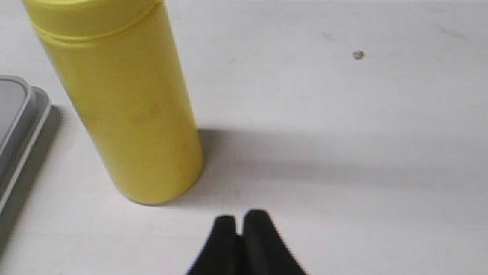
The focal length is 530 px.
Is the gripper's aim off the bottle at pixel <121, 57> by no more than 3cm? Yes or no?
No

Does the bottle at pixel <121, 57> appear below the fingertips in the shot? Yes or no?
No

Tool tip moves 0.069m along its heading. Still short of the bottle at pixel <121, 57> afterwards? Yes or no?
Yes

